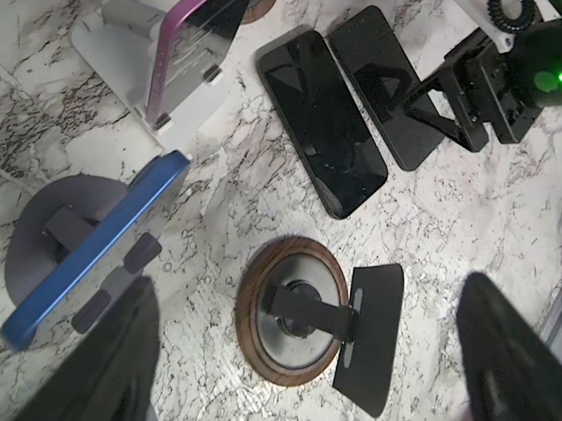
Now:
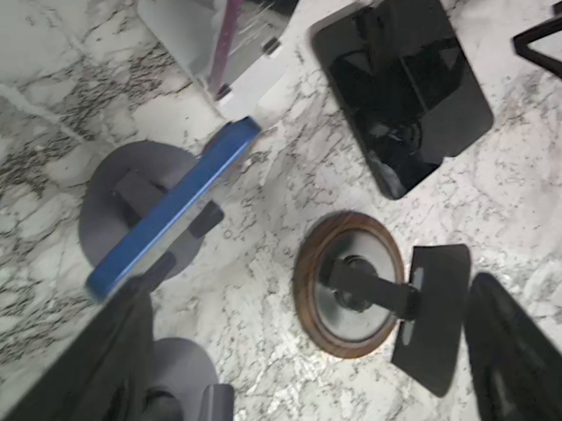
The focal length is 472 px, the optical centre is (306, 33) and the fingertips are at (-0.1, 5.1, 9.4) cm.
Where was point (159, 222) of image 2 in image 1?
[87, 256]
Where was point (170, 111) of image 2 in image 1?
[106, 143]
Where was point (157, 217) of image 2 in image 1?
[85, 251]
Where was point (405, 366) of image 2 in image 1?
[346, 390]
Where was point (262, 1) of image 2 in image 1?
[199, 29]
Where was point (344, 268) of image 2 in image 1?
[287, 294]
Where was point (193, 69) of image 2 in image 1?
[131, 99]
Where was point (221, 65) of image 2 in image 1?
[157, 95]
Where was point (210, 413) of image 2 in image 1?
out of view
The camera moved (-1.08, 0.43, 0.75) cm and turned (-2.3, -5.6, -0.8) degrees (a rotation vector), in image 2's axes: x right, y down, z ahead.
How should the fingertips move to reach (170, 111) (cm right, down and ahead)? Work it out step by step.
In image 1: (106, 143)
Lens distortion: small
Corrected for the turn = (106, 143) rotated by (2.3, 5.6, 0.8) degrees = (158, 117)
Parallax in x = 158 − 170 = -12 px
Pixels from centre = 158 − 306 = -148 px
Depth = (focal length × move right − pixels from centre × move ahead) ÷ parallax = (472 × (-1.08) − (-148) × 0.75) ÷ (-12) = (-509.76 − (-111)) ÷ (-12) = -398.76 ÷ (-12) = 33.2 cm
Right of the camera ≈ -9.6 cm
Down from the camera ≈ 5.2 cm
From the fingertips = (right, down, depth) − fingertips = (-9.6, 5.2, 33.2) − (-0.1, 5.1, 9.4) = (-9.5, 0.1, 23.8) cm
Between the fingers? no
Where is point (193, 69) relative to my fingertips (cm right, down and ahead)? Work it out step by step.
In image 1: (131, 99)
Lens distortion: small, but non-square pixels can throw off triangulation
Depth ≈ 34.0 cm
Right of the camera ≈ -8.1 cm
Down from the camera ≈ 2.4 cm
From the fingertips = (right, down, depth) − fingertips = (-8.1, 2.4, 34.0) − (-0.1, 5.1, 9.4) = (-8.0, -2.7, 24.6) cm
Between the fingers? no
